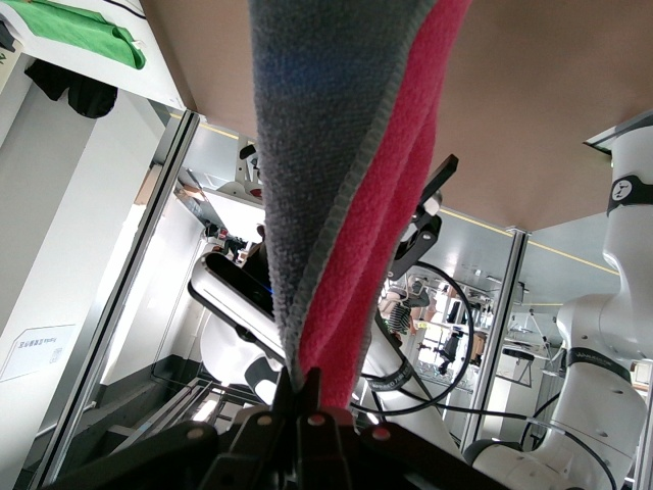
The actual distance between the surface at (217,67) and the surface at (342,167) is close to 92.5 centimeters.
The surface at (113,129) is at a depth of 252.0 centimeters.
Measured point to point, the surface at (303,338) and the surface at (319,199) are 5.3 centimeters apart.
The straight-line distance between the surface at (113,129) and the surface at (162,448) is 288.0 centimeters.
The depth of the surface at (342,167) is 14.8 centimeters.
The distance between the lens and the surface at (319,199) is 14.8 centimeters.
